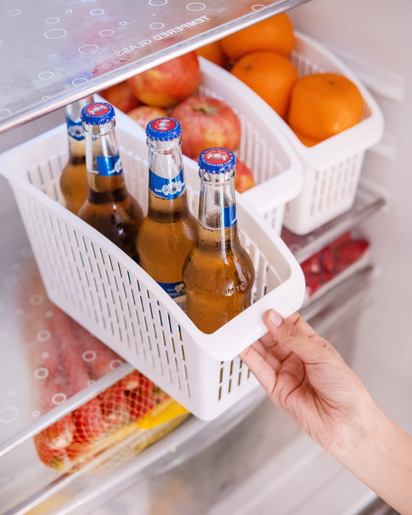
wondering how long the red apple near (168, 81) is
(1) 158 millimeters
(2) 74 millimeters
2
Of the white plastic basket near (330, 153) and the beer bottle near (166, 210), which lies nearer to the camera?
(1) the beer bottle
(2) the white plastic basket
1
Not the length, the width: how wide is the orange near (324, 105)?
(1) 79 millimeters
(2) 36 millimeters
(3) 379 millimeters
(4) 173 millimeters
1
